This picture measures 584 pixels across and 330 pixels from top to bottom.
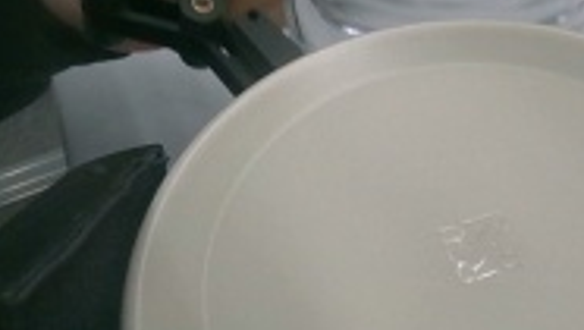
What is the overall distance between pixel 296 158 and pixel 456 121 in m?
0.021

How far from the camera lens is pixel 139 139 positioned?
378mm

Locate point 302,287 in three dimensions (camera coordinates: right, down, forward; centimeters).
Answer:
(0.2, 1.3, 7.7)

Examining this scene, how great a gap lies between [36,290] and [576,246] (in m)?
0.056

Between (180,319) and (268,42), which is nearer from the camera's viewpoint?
(180,319)

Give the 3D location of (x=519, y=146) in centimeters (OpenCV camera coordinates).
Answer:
(2.9, -0.2, 8.4)

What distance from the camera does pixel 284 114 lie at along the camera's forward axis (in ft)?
0.294

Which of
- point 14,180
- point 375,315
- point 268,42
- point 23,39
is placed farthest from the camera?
point 14,180

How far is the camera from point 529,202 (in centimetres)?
7.9

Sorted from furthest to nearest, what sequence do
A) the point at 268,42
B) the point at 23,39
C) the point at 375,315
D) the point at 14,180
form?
1. the point at 14,180
2. the point at 23,39
3. the point at 268,42
4. the point at 375,315

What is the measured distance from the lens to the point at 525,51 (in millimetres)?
91

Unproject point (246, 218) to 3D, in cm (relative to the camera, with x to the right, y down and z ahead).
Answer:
(-0.5, 0.6, 8.2)

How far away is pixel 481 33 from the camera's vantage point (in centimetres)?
9.3

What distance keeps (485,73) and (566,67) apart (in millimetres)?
11

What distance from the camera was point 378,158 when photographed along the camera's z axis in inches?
3.35

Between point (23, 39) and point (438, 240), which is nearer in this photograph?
point (438, 240)

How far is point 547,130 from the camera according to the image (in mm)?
84

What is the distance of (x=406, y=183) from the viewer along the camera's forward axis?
0.083 m

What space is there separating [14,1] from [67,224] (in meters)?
0.216

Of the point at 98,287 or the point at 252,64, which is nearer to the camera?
the point at 98,287

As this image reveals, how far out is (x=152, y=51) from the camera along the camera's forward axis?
0.440 meters
